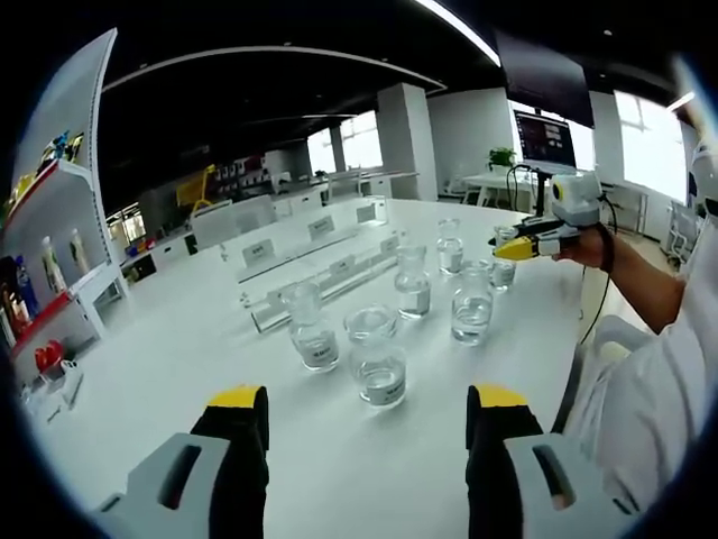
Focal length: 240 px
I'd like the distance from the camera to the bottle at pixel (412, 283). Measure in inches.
approximately 11.0 in

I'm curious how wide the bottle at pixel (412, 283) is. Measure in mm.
approximately 41 mm

